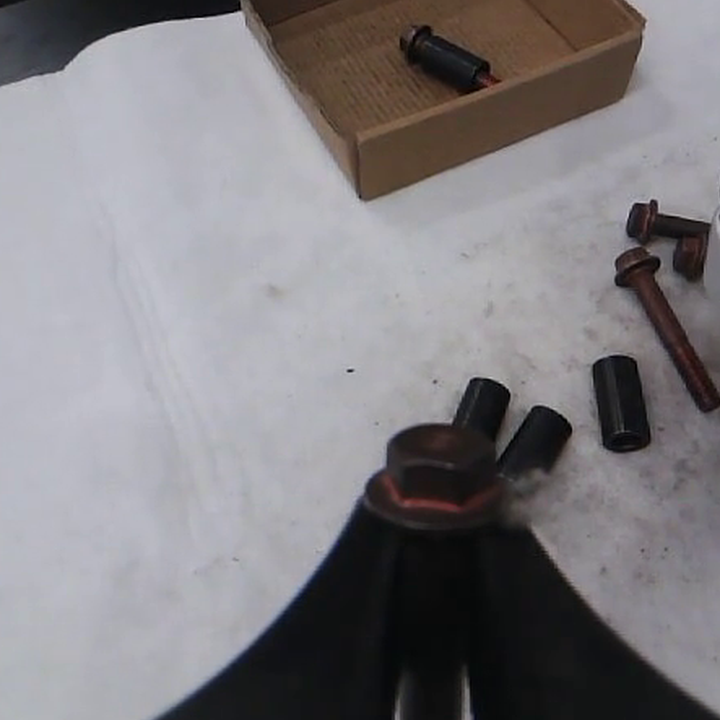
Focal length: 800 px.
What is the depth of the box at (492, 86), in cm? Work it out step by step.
Physical size ≈ 16.9 cm
Endpoints: (288, 86), (628, 86)
Size in pixels = 628 - 288 = 340 px
Depth = focal length × physical size / size in pixels = 800 × 16.9 / 340 = 39.8 cm
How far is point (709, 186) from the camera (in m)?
0.38
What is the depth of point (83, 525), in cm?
29.4
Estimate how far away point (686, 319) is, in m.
0.34
